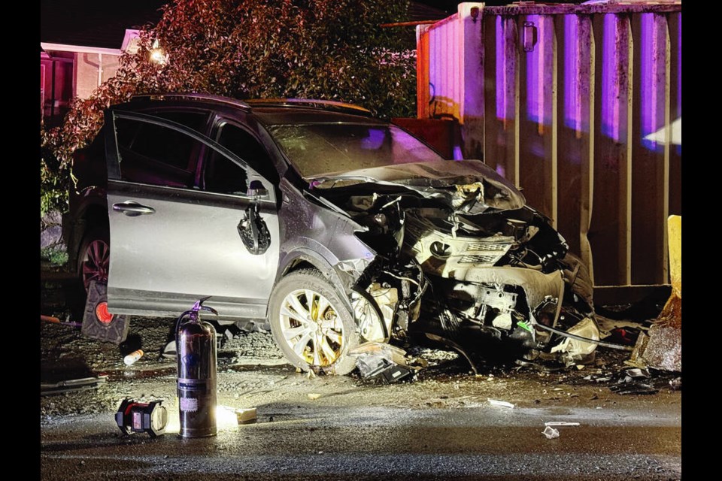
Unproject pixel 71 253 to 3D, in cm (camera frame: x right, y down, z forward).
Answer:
(-266, 12, 812)

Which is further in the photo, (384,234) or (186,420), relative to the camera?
(384,234)

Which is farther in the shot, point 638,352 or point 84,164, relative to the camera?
point 84,164

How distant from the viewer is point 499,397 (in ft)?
19.1

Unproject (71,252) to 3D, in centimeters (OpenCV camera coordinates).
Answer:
(-267, 11, 812)

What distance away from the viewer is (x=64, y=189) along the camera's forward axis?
15.0 metres

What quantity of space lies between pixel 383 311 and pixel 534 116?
12.7 feet

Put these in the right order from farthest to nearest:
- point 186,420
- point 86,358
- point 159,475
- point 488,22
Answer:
point 488,22, point 86,358, point 186,420, point 159,475

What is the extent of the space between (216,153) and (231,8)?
5453 mm

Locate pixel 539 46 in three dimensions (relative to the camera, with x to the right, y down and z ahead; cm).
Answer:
(185, -200, 912)

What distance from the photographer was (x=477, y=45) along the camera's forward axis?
9055mm

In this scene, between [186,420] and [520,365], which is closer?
[186,420]

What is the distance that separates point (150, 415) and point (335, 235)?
6.40 feet

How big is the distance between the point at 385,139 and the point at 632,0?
424 cm

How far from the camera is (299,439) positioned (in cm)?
484

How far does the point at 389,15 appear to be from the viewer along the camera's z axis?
12.8 meters

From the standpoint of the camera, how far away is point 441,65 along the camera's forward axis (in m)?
9.78

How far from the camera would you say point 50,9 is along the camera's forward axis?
21875 millimetres

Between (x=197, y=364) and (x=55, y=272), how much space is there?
9216mm

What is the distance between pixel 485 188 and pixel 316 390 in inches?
75.1

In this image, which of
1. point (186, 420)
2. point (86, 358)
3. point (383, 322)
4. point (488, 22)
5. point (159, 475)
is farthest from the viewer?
point (488, 22)

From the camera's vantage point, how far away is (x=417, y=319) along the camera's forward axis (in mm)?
6387

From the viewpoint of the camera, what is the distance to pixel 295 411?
5512 mm
